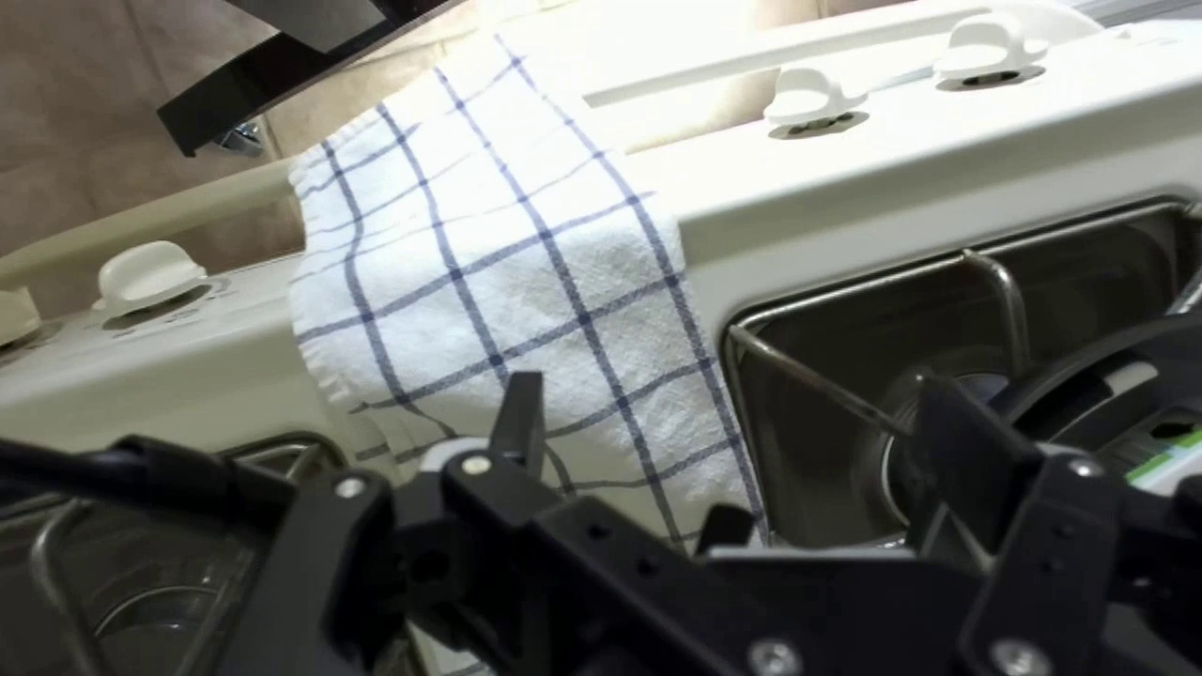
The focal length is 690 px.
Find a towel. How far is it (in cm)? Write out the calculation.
Pixel: (490, 268)
Edges: (348, 412), (680, 246)
Size in pixels = √((680 - 348)² + (412 - 246)²) = 371 px
Physical size ≈ 14.6 cm
Distance = focal length · physical size / size in pixels = 690 · 14.6 / 371 = 27.2 cm
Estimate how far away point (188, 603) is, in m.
0.309
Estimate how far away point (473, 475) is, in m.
0.114
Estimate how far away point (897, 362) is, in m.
0.316
